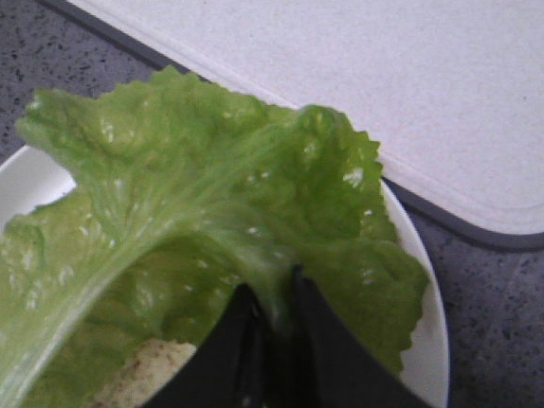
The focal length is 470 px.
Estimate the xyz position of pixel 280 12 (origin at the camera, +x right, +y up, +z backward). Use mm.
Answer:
(4, 89, -216)

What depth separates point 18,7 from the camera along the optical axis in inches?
8.94

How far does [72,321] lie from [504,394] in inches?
5.90

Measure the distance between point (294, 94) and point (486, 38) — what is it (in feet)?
0.295

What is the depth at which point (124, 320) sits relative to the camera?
0.402 ft

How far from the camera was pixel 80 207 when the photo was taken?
0.127 meters

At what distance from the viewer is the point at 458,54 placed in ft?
0.679

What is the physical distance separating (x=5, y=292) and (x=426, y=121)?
16.5cm

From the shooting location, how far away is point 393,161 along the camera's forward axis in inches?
7.57

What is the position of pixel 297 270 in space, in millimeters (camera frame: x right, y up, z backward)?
(6, -16, -112)

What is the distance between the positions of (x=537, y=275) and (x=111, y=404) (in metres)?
0.162

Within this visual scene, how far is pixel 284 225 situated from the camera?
0.403 feet

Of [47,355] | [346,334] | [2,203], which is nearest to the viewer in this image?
[346,334]

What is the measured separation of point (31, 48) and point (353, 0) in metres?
0.153

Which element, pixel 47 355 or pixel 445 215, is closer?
pixel 47 355

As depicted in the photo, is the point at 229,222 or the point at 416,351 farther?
the point at 416,351

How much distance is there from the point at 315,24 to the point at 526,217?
0.400ft

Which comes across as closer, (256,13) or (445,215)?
(445,215)

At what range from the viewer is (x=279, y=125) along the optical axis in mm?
137

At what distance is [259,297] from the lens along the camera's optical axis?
0.104 m

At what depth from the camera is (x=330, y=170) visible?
5.61 inches

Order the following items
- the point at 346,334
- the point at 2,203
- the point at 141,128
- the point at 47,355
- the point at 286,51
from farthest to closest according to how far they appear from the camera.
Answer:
the point at 286,51, the point at 2,203, the point at 141,128, the point at 47,355, the point at 346,334

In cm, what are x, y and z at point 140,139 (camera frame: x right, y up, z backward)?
(-3.7, 1.8, -13.2)
